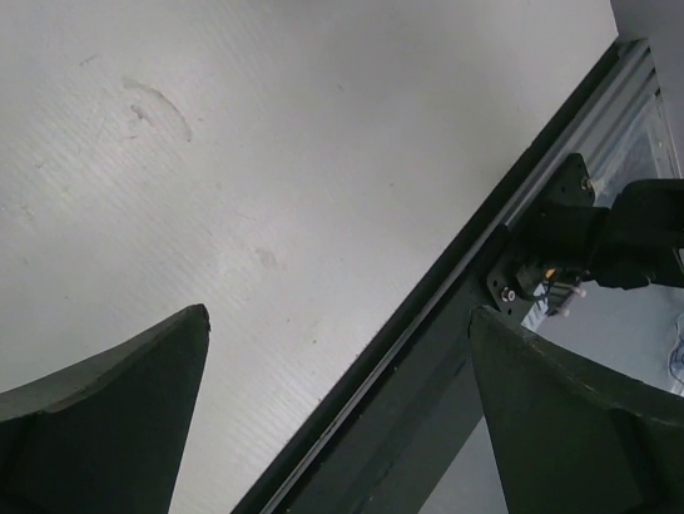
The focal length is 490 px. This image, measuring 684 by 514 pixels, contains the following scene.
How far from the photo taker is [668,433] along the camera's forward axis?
59mm

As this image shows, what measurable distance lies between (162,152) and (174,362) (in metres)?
0.192

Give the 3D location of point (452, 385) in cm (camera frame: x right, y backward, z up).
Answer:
(10.2, -45.3, -11.9)

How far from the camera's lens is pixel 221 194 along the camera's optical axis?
30.5cm

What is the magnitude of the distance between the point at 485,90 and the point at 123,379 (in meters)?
0.421

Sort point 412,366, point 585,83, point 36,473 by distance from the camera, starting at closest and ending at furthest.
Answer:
point 36,473
point 412,366
point 585,83

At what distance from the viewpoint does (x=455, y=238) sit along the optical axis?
442 millimetres

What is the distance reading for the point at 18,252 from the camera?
0.245 m

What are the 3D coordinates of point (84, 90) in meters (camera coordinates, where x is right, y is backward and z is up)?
(-0.134, -0.254, 0.086)

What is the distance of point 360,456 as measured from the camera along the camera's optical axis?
1.302ft

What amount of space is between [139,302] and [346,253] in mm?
150

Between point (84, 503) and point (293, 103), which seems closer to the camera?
point (84, 503)

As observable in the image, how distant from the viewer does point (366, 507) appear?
0.406 m

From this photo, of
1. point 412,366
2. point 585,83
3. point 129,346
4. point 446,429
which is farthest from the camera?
point 585,83

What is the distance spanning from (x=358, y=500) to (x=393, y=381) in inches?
3.97

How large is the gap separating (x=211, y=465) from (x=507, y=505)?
0.254 meters

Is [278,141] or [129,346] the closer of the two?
[129,346]

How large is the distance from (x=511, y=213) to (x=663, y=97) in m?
0.343

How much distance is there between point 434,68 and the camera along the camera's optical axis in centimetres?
39.7

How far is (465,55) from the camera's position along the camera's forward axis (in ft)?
1.368

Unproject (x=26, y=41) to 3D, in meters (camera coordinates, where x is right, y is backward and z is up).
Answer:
(-0.153, -0.236, 0.104)

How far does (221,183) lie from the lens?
304 mm

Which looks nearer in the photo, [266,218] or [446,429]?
[266,218]
